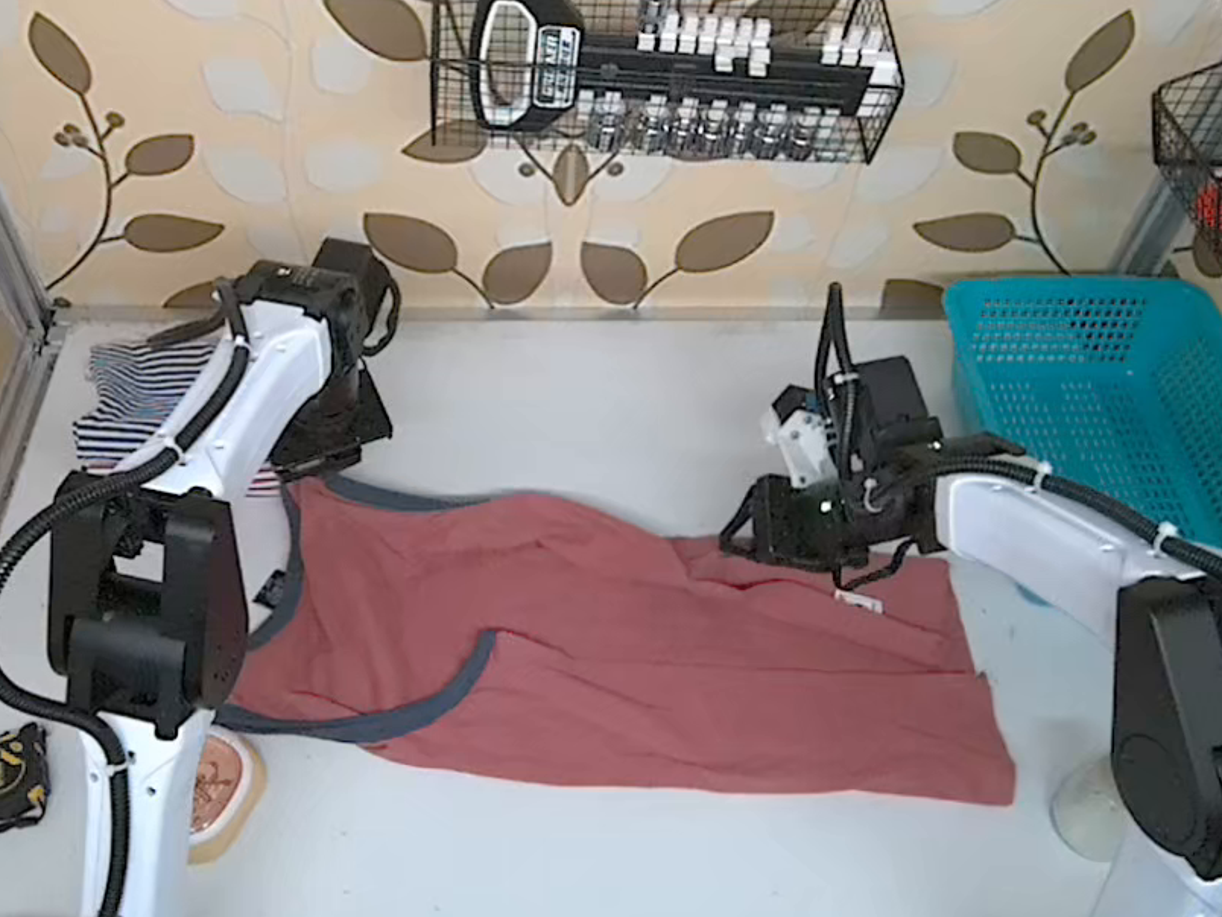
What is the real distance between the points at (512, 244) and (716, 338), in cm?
24.3
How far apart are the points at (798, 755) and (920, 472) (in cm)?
31.6
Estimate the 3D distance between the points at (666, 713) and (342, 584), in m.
0.295
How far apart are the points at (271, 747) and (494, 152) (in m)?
0.605
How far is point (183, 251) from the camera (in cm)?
121.3
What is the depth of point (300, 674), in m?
0.950
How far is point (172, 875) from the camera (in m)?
0.629
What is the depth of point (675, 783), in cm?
90.3
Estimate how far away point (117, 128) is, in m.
1.086
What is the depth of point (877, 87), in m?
0.849
